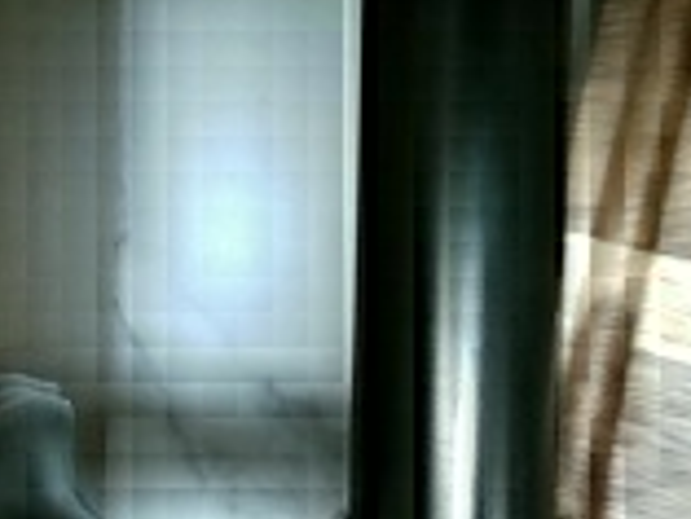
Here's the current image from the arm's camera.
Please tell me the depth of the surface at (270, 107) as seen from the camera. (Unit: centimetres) 21 cm
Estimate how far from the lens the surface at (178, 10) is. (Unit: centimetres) 21 cm
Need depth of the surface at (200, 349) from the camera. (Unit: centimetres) 21 cm
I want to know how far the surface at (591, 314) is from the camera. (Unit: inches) 8 in
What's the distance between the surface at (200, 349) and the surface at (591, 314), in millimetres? 61 mm
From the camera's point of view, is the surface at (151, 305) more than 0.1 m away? yep
